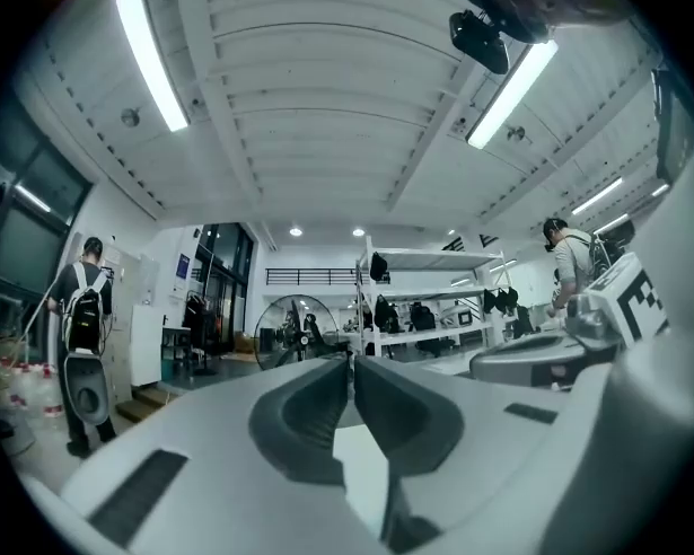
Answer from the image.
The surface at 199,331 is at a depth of 9.2 ft.
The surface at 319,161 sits 5.6 ft from the camera.
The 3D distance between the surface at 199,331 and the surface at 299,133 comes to 12.8 ft.
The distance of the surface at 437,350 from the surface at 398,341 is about 6.0 ft.
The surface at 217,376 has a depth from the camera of 7.4 ft.
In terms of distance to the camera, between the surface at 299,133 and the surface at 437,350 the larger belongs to the surface at 437,350.
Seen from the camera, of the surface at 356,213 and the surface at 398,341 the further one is the surface at 356,213.
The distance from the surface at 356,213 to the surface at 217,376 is 11.4 ft.
